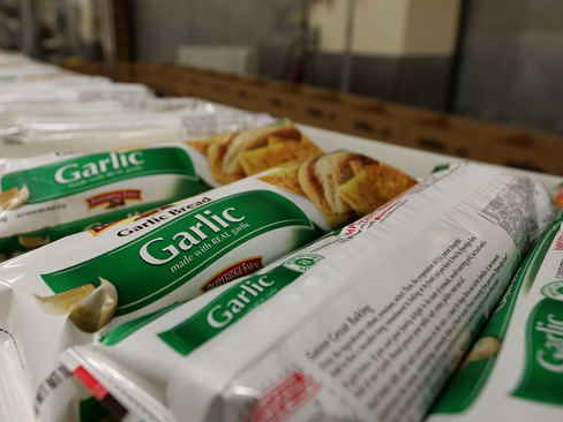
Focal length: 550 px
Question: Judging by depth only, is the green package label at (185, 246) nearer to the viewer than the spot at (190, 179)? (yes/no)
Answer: yes

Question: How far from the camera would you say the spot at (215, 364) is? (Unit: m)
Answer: approximately 0.188 m

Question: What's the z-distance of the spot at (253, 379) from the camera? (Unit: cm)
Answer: approximately 18.4 cm

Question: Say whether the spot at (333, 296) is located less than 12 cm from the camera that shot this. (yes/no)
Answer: no

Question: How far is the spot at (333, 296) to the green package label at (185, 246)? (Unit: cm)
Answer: approximately 9.1 cm

